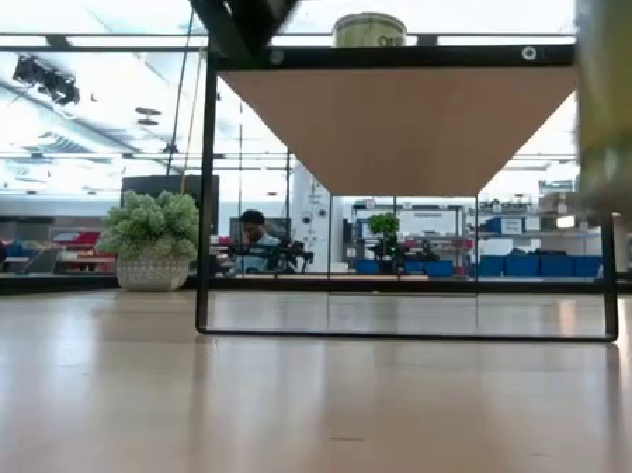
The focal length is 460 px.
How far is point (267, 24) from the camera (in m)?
0.191
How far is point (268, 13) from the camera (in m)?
0.191
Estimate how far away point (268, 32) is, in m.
0.192
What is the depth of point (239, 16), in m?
0.161
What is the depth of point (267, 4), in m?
0.187
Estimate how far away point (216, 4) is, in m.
0.157
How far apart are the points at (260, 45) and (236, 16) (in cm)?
1.7
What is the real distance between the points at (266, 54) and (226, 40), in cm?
1.5
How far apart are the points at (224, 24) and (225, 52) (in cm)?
1.8
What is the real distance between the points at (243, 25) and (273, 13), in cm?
3.1
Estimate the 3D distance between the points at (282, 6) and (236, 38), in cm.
3.6
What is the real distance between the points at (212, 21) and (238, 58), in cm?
1.8
